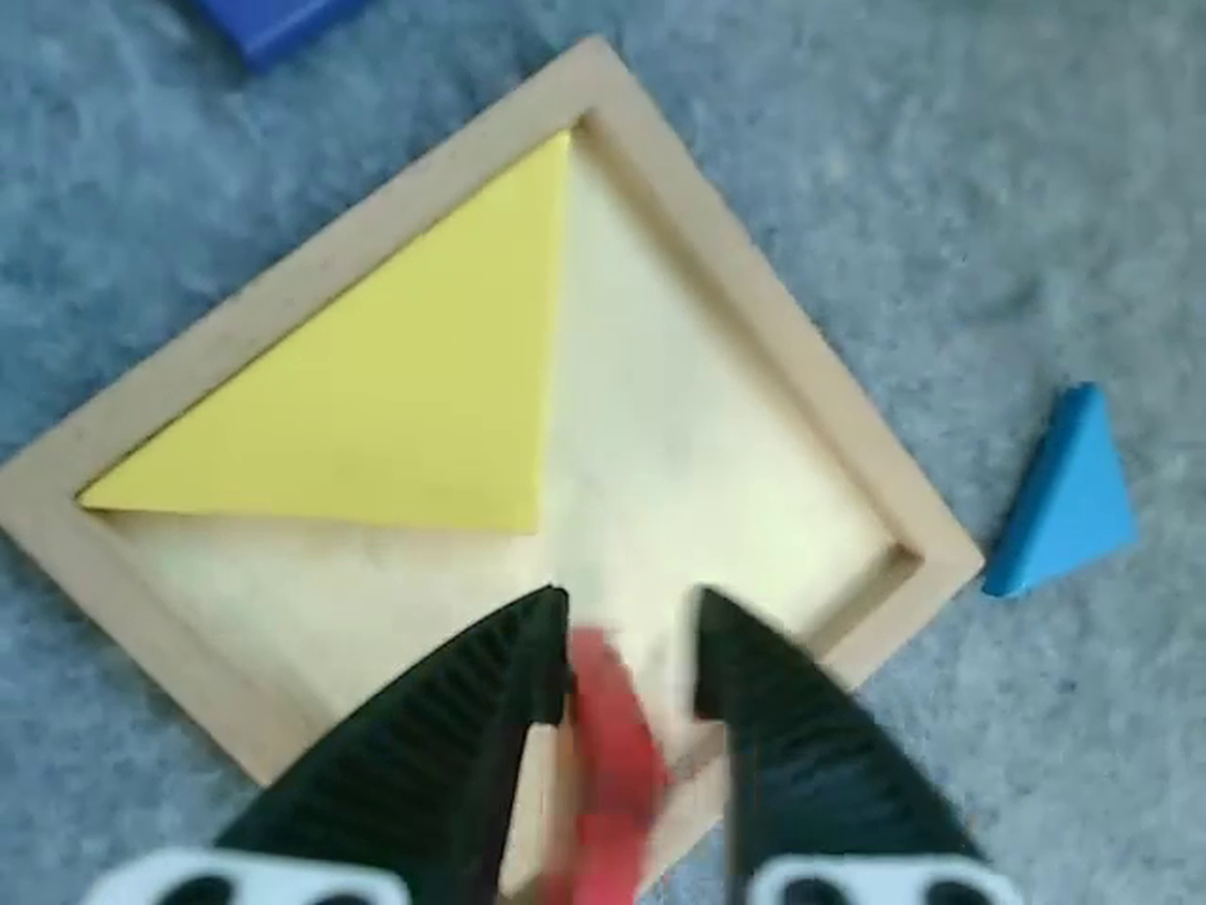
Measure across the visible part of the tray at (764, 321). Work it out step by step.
Real size ~ 12.1 cm
Edges: (224, 750), (810, 321)
Apparent size = sqrt((810 - 224)**2 + (750 - 321)**2) = 726 px
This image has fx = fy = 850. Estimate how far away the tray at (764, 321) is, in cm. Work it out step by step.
Distance = focal length * real size / apparent size = 850 * 12.1 / 726 = 14.2 cm
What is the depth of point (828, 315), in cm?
16.4
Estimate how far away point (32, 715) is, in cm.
13.1
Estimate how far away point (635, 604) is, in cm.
15.3
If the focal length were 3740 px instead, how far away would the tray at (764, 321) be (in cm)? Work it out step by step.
Distance = focal length * real size / apparent size = 3740 * 12.1 / 726 = 62.3 cm
